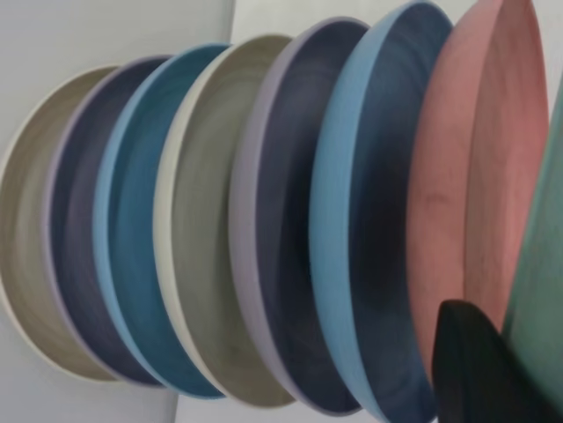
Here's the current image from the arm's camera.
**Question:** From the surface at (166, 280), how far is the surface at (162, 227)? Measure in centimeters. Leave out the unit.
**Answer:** 2.3

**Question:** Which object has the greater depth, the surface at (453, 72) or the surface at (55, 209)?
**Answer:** surface at (55, 209)

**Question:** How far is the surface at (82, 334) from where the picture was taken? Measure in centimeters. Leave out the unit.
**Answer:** 27.7

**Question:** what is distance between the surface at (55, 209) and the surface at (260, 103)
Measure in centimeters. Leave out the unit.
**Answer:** 11.9

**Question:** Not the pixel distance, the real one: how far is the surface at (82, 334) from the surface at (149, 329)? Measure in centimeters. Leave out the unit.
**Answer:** 4.4

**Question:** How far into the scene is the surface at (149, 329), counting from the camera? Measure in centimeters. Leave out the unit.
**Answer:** 25.8

